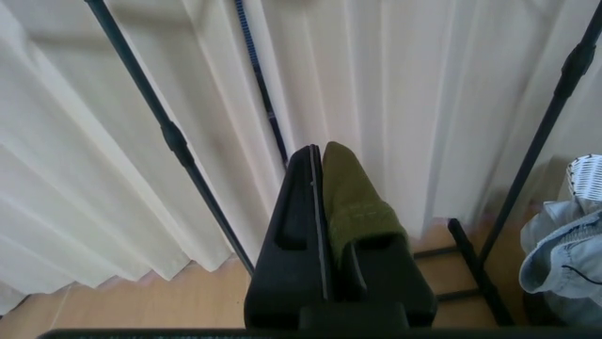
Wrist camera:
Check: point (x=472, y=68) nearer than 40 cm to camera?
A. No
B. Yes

A. No

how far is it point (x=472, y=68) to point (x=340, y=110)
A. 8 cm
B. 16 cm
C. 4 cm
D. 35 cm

D. 35 cm

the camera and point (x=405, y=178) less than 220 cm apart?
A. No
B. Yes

B. Yes

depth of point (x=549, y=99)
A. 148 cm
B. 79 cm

B. 79 cm

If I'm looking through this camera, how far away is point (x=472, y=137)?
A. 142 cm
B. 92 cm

B. 92 cm

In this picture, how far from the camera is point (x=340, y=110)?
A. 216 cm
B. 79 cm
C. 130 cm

B. 79 cm

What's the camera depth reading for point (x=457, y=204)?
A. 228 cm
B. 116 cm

B. 116 cm

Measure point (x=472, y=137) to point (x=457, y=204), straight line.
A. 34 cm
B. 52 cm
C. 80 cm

A. 34 cm

